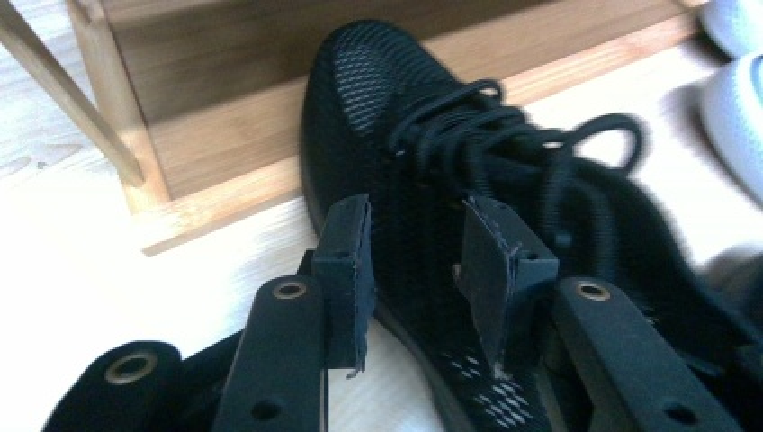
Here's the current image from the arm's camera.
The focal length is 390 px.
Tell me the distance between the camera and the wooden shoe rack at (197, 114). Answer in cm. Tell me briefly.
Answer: It's 23.5cm away.
